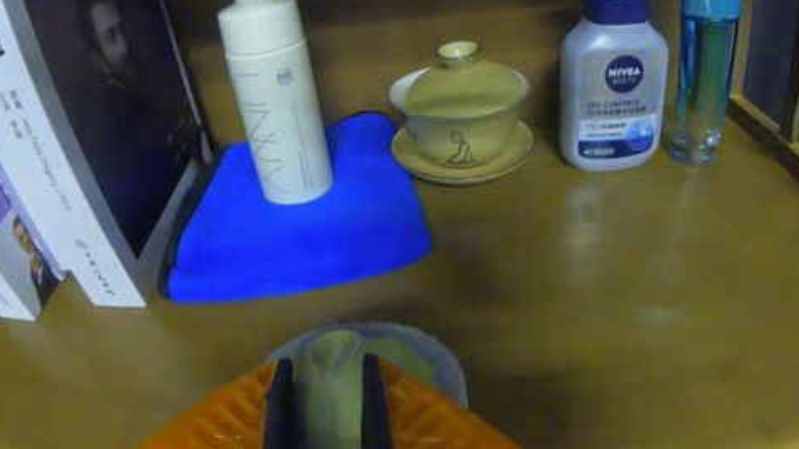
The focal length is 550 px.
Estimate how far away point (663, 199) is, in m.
0.27
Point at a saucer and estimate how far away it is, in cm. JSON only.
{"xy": [464, 174], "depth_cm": 29.7}
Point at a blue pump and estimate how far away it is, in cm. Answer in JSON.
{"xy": [613, 72], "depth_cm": 26.1}
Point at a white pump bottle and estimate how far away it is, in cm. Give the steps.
Position in the image: (272, 72)
Endpoints: (227, 69), (308, 49)
Size in the image = sqrt((308 - 227)^2 + (69 - 49)^2) = 83 px
True size ≈ 4.2 cm
Distance = focal length * true size / size in the image = 550 * 4.2 / 83 = 27.8 cm
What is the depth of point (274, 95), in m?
0.27
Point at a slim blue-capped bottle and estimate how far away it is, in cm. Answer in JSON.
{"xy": [708, 62], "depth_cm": 25.0}
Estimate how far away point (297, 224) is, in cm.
27.2
